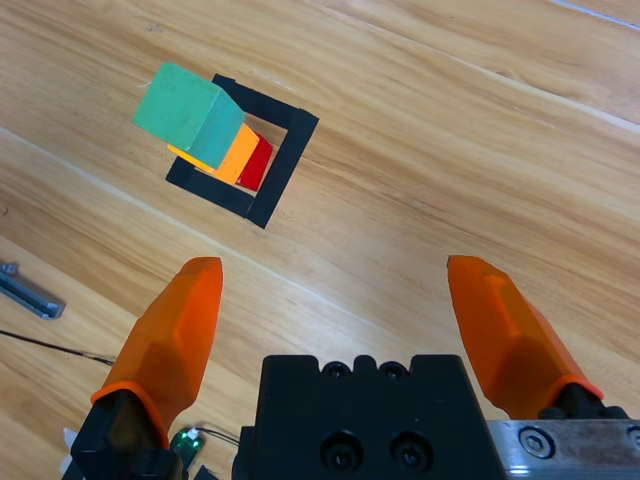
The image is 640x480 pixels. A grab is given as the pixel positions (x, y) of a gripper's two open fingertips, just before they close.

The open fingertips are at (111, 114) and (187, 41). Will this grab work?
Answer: No

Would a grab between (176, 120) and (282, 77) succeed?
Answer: No

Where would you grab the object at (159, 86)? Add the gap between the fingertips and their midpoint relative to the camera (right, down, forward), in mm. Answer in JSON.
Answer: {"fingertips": [[167, 176], [224, 67]], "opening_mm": 77, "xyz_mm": [-77, -79, 244]}

